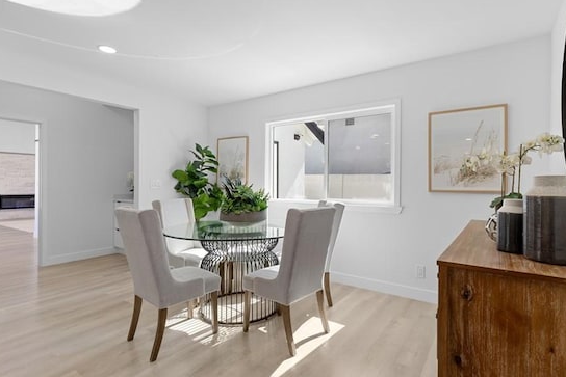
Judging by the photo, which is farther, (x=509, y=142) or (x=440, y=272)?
(x=509, y=142)

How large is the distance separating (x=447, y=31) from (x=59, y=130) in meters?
5.07

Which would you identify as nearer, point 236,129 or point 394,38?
point 394,38

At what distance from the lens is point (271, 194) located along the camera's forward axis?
435 centimetres

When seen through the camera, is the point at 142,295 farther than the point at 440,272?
Yes

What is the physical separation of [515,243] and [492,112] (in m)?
2.10

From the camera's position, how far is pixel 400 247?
10.4ft

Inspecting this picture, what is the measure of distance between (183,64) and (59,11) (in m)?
1.15

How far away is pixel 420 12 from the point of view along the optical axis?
2.16 meters

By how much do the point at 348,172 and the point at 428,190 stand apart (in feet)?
3.19

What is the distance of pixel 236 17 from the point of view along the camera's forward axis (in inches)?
89.6

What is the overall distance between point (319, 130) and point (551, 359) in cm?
338

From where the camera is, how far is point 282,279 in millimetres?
2096

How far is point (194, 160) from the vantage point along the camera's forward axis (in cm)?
481

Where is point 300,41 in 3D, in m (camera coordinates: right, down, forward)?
(0.15, -1.26, 2.63)

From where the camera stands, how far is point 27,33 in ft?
8.72

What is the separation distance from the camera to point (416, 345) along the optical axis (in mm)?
2216

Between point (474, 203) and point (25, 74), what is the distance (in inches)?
175

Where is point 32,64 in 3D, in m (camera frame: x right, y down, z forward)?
(-2.49, -1.24, 3.18)

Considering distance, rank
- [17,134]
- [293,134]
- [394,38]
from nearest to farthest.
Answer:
[394,38]
[293,134]
[17,134]

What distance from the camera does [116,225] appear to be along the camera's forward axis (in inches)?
202

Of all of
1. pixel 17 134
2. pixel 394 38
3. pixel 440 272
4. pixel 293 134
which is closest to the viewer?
pixel 440 272

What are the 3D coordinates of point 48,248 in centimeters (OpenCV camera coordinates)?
(-322, 83, 442)
